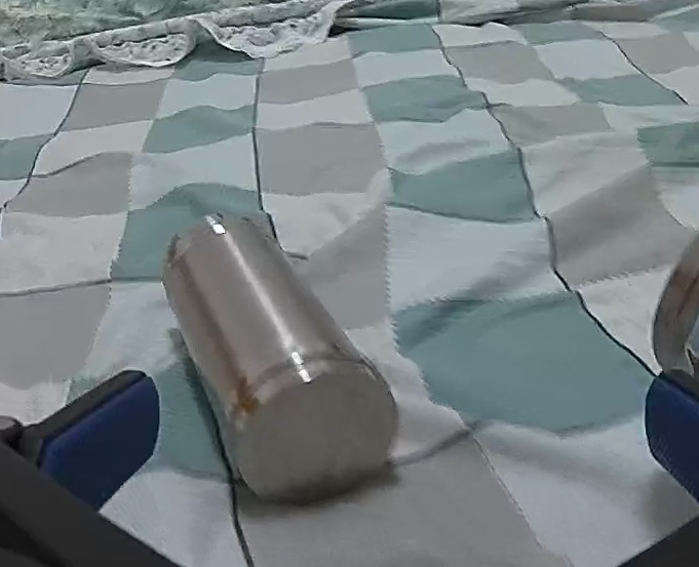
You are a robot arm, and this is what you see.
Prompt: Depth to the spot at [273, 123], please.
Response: The depth is 655 millimeters.

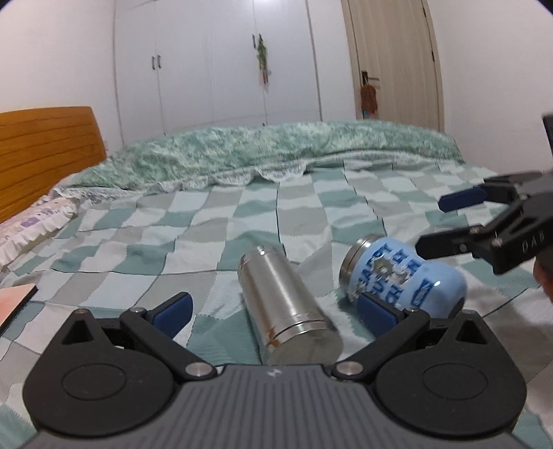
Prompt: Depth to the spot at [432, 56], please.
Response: The depth is 1683 millimeters.

